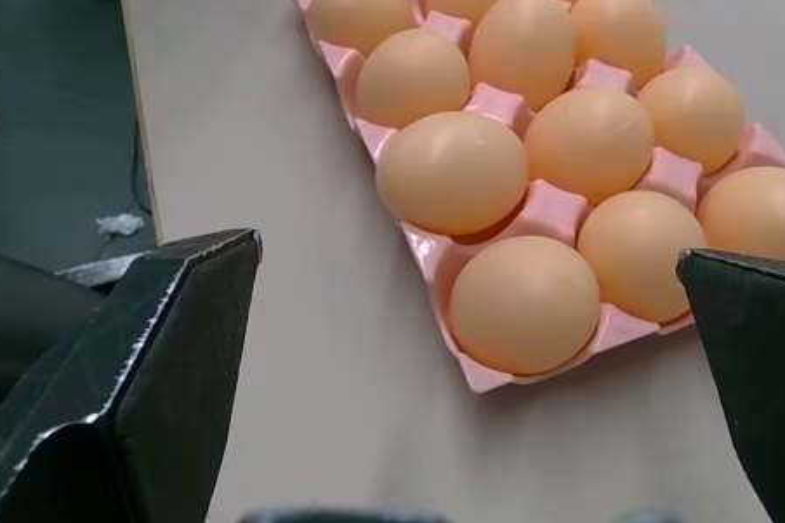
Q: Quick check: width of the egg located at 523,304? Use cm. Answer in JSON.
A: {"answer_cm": 4.3}
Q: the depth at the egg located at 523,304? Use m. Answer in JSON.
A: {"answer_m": 0.189}
